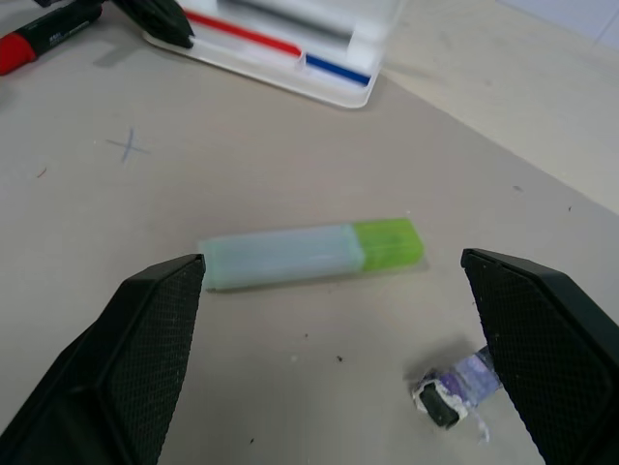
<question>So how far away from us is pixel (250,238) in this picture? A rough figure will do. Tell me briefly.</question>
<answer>180 millimeters from the camera.</answer>
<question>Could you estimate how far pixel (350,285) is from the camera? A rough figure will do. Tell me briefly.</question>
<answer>That's 190 millimeters.</answer>
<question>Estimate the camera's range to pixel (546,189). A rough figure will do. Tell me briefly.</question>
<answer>About 268 millimeters from the camera.</answer>
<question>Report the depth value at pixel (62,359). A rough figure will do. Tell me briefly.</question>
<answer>Roughly 59 millimeters.</answer>
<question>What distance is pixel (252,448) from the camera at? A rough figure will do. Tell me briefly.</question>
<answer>Looks like 120 millimeters.</answer>
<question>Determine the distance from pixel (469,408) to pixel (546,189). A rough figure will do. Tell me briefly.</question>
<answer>Close to 193 millimeters.</answer>
